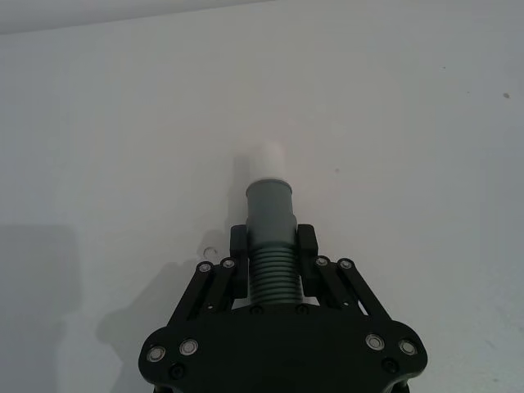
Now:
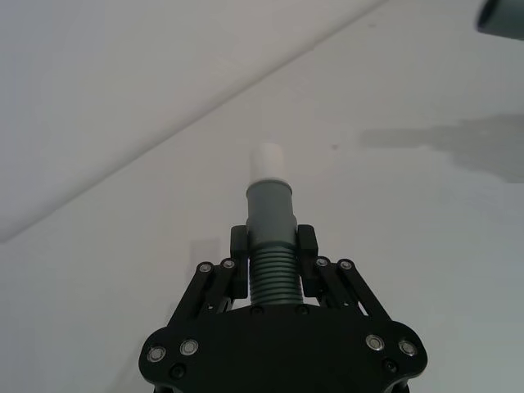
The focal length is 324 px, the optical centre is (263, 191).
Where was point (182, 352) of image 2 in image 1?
on the gripper
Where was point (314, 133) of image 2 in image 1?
[440, 62]
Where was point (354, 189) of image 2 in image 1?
[472, 141]
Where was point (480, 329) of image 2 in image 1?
out of view
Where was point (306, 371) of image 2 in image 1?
on the gripper
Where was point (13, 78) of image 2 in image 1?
out of view
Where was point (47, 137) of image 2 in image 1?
out of view
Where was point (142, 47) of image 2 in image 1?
out of view
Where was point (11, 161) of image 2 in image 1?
out of view
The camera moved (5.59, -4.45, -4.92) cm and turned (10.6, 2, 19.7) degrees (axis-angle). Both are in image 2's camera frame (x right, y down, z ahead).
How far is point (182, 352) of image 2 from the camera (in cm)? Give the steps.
Match in image 1: it moves with the camera, so can't triangulate
Depth ≈ 10.4 cm
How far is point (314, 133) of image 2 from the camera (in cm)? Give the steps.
Match in image 1: (440, 62)
Lens distortion: small
Corrected for the turn = (440, 62) rotated by (-10.6, -2, -19.7) degrees = (375, 83)
Shift in x = 375 − 314 = 61 px
Pixels from centre = 375 − 263 = 112 px
Depth = (focal length × move right − pixels from centre × move ahead) / shift = (324 × 5.59 − 112 × (-4.92)) / 61 = (1811.16 − (-551.04)) / 61 = 2362.2 / 61 = 38.7 cm
